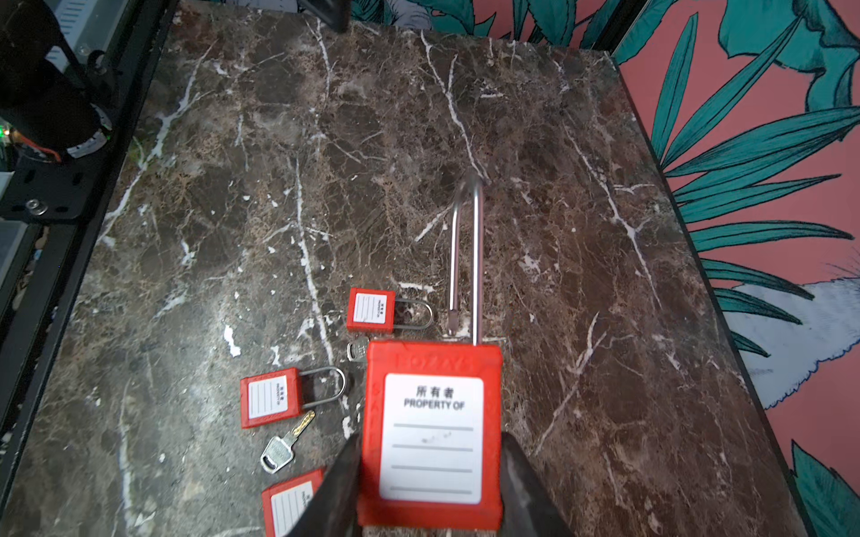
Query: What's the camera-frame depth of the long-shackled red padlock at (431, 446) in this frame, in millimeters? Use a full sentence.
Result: Seen from the camera, the long-shackled red padlock at (431, 446) lies at a depth of 82 millimeters.
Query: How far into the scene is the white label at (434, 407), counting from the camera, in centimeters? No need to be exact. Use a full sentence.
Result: The estimated depth of the white label at (434, 407) from the camera is 8 centimeters.
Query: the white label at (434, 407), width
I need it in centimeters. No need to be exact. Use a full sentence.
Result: The physical width of the white label at (434, 407) comes out to 3 centimeters.
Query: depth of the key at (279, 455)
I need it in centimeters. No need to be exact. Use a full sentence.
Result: In camera coordinates, the key at (279, 455) has a depth of 26 centimeters.
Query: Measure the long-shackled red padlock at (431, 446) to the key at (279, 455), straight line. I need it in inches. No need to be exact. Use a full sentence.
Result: The real-world distance between the long-shackled red padlock at (431, 446) and the key at (279, 455) is approximately 10 inches.
